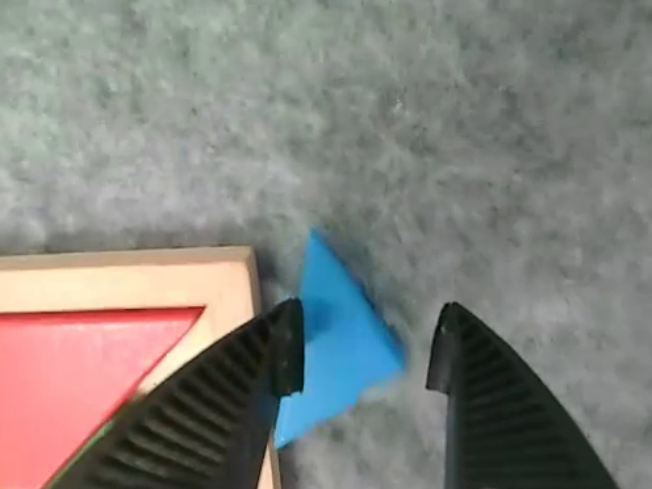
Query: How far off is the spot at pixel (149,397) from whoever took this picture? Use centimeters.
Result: approximately 9 cm
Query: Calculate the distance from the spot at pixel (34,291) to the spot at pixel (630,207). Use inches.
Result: approximately 5 in
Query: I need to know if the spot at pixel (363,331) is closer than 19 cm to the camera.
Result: yes
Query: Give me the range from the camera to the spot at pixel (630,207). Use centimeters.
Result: approximately 12 cm
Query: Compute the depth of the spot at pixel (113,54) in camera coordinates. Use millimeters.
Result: approximately 121 mm
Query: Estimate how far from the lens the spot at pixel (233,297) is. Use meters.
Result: approximately 0.13 m
